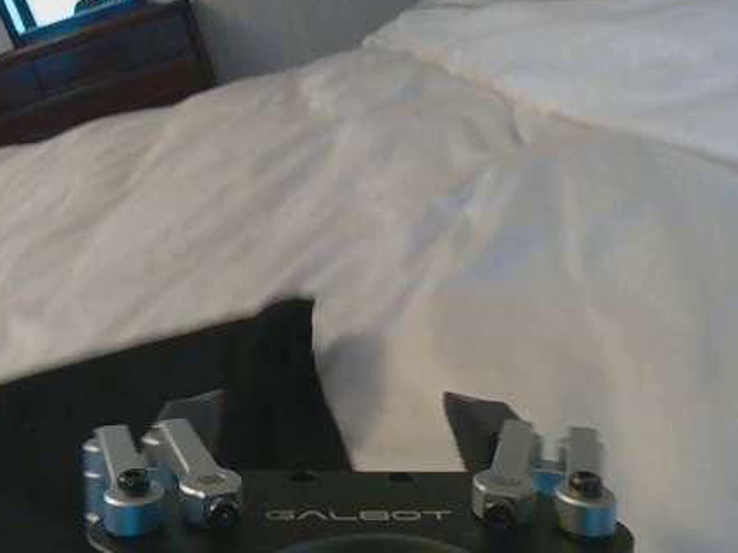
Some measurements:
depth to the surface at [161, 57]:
115.6 inches
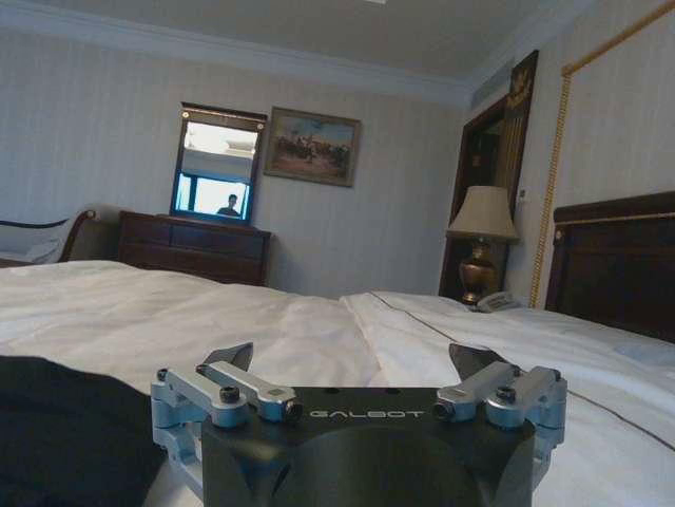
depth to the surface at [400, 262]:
149.6 inches
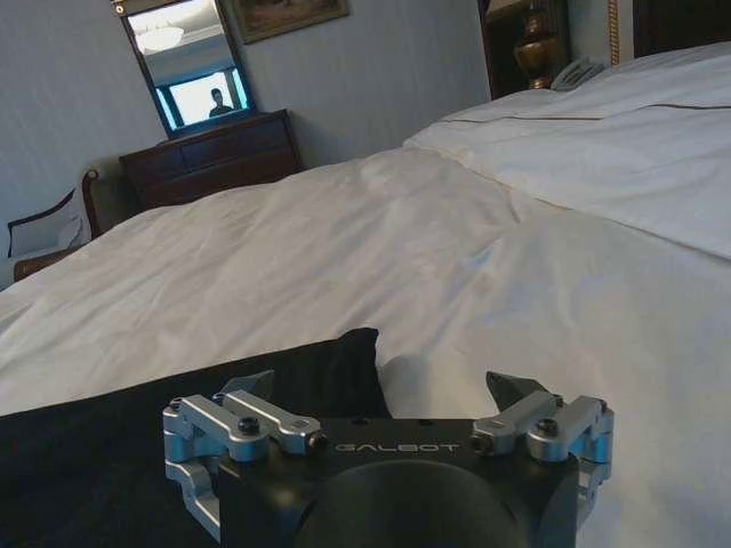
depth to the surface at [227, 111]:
131.7 inches
